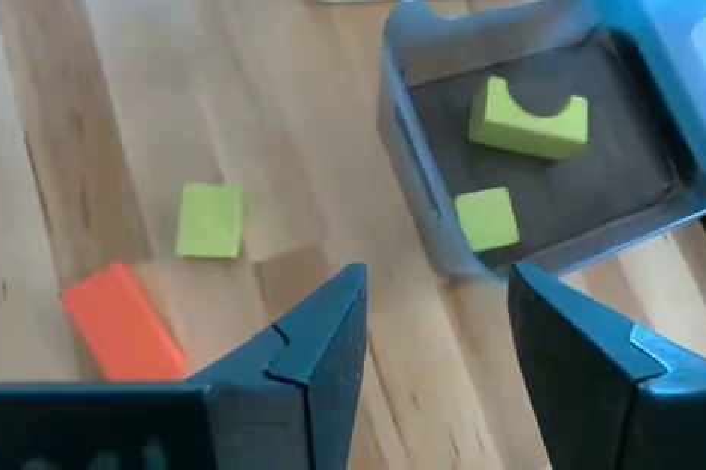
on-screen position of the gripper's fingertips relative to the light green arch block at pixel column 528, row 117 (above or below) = below
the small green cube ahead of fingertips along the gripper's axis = 0.140 m
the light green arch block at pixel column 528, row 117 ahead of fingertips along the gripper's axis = 0.179 m
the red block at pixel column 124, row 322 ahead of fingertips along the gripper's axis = 0.095 m
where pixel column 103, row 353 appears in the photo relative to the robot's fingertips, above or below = below
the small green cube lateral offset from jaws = 0.035 m right
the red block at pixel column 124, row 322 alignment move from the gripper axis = 0.136 m left / 0.076 m down
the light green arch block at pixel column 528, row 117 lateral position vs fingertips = 0.062 m right
